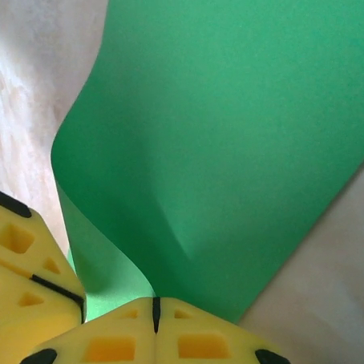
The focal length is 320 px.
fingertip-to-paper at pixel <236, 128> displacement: Right by 2cm, then up by 5cm, then forward by 1cm
